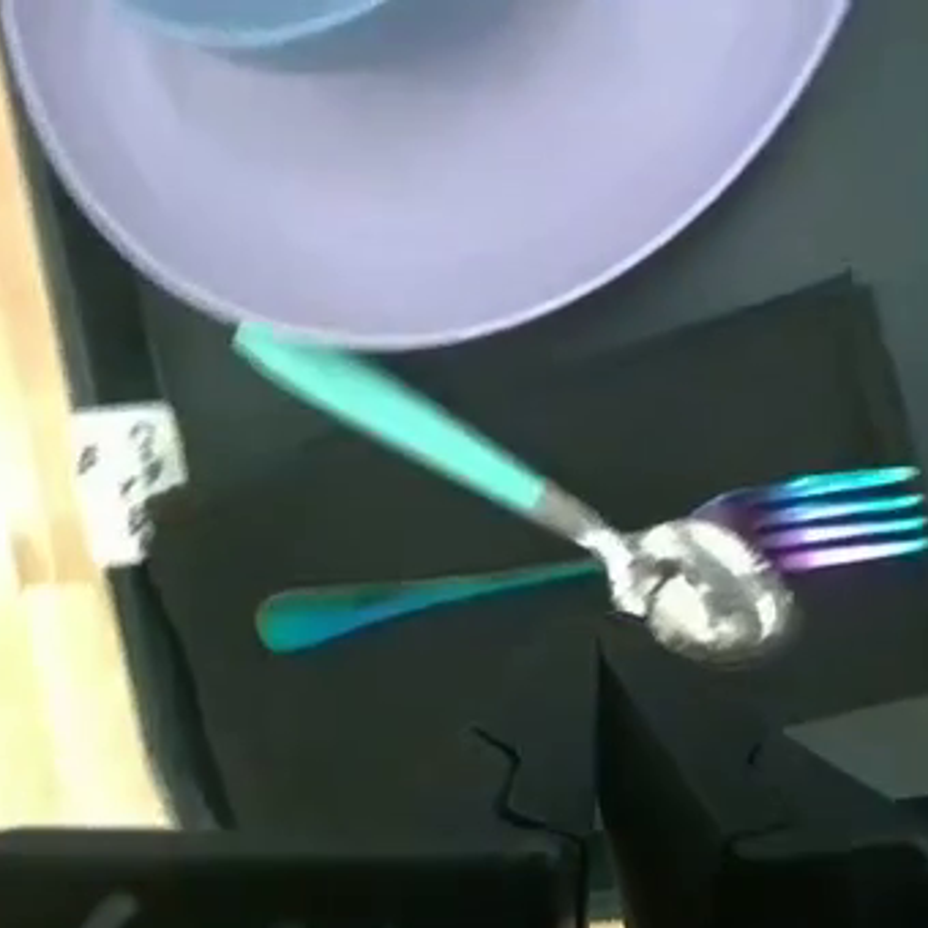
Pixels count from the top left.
The distance separating the spoon near (503, 484) and the black napkin near (831, 462) is roughly 9.3cm.
The width of the small white label near (126, 470) is 3.4cm.
In this image, the depth of the fork near (367, 604) is roughly 27.9cm.
The length of the small white label near (126, 470) is about 5.2cm.
